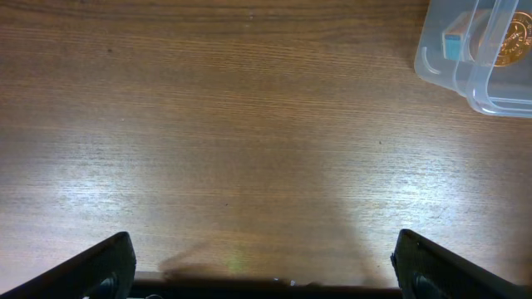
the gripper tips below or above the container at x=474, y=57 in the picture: below
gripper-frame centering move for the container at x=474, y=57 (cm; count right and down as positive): (12.8, -5.1)
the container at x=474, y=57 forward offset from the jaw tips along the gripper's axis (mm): 103
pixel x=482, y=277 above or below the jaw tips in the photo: below
